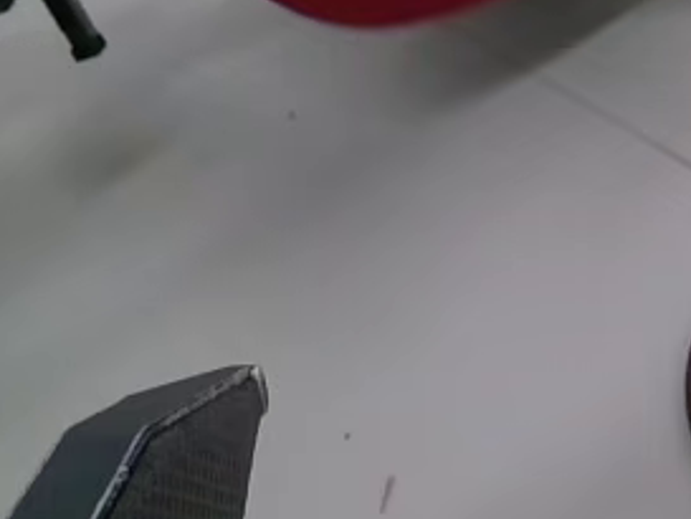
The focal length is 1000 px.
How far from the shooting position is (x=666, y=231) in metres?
0.36

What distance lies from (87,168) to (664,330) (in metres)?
0.27

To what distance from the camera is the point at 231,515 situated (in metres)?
0.09

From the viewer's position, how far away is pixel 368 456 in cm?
32.1

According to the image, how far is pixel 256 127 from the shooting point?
45.7cm

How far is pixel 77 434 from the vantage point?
81 millimetres

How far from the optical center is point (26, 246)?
435 mm

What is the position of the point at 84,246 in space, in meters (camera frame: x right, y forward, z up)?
(-0.106, 0.427, 0.005)

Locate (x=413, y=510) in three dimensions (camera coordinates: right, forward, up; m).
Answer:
(0.021, 0.303, -0.077)

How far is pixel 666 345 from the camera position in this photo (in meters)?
0.33

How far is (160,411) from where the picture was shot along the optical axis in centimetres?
8.2

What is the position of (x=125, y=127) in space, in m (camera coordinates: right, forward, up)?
(-0.099, 0.475, 0.059)

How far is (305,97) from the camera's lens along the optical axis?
1.525ft
